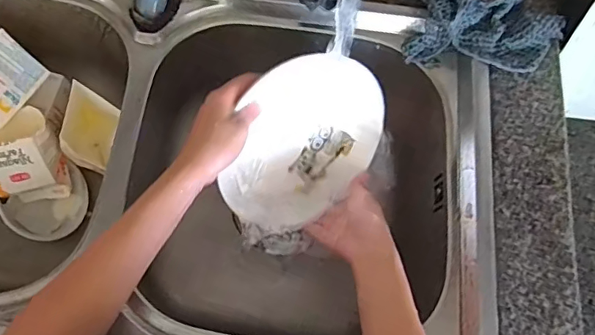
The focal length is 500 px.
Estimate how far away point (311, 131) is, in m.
0.512
